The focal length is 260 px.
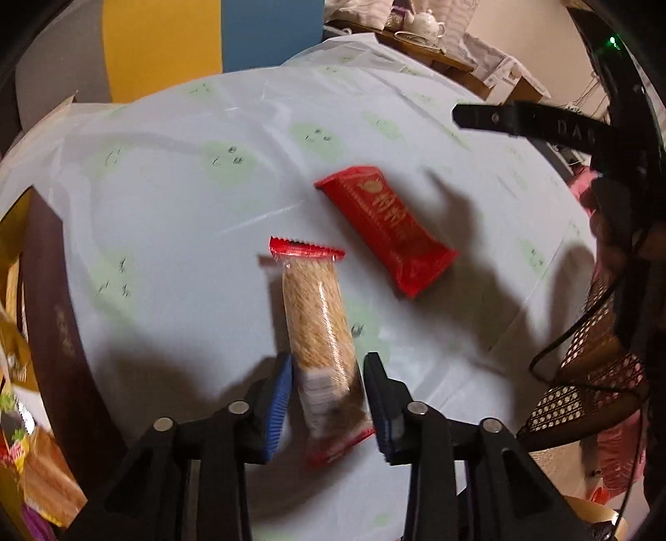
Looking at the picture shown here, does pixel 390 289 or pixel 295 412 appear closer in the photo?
pixel 295 412

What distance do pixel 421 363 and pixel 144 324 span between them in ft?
0.56

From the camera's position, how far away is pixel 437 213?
0.684ft

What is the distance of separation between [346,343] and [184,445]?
0.263 feet

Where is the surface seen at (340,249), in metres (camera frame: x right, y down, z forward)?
(0.009, -0.028, 0.171)

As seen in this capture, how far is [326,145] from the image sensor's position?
218 mm

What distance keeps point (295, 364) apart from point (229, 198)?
0.428 feet

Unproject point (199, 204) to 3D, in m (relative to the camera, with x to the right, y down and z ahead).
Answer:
(-0.093, -0.063, 0.163)

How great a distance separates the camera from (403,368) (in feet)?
0.48

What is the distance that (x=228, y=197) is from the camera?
17.1 cm

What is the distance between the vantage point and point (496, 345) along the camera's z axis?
6.54 inches

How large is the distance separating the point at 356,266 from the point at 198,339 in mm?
108

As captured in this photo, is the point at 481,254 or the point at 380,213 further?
the point at 481,254

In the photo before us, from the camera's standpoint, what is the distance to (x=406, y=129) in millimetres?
264

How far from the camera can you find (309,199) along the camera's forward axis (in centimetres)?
18.4

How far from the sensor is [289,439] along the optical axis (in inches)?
4.65

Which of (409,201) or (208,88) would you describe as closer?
(409,201)

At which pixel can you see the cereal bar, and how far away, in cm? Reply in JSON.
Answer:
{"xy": [318, 328], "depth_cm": 11.6}
